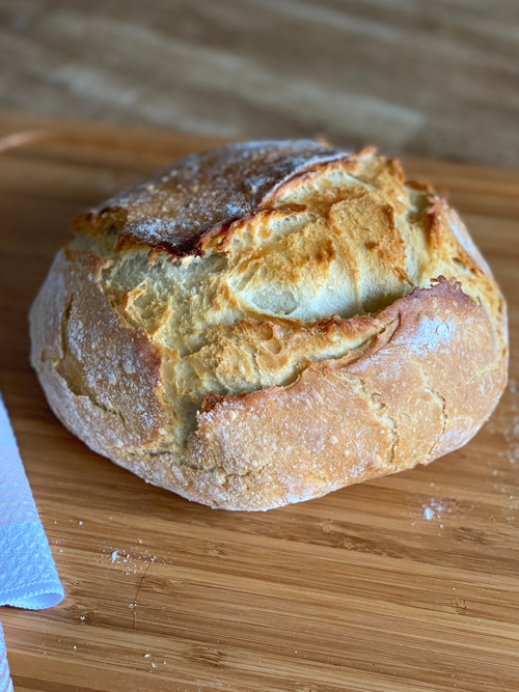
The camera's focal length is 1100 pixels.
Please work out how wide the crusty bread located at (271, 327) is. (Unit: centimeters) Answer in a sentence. The crusty bread located at (271, 327) is approximately 22.0 cm in width.
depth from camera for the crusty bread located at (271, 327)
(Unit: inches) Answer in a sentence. Measured from the camera, the crusty bread located at (271, 327) is 19.7 in away.
